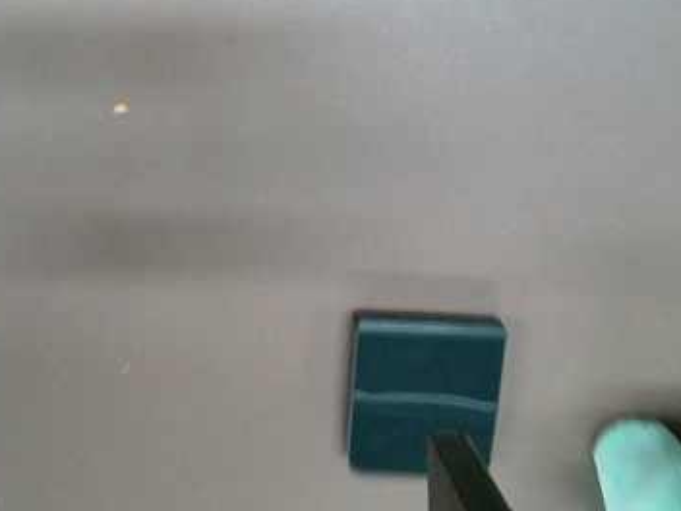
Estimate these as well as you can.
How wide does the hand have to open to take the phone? 7.3 centimeters.
